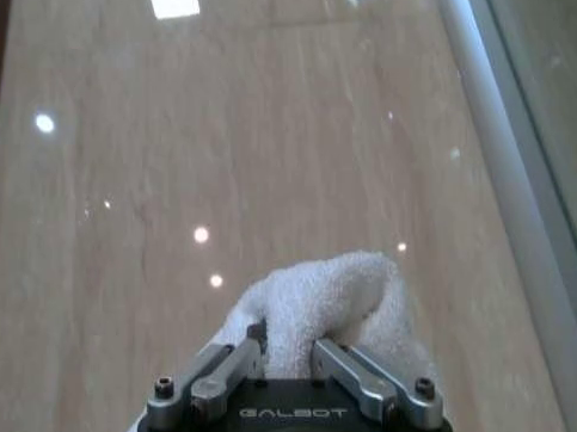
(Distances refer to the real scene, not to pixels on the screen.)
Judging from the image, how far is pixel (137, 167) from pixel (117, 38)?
0.137 metres
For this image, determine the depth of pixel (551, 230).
0.365 metres
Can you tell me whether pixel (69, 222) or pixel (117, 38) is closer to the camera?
pixel (69, 222)
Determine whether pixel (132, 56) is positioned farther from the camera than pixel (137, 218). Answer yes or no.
yes
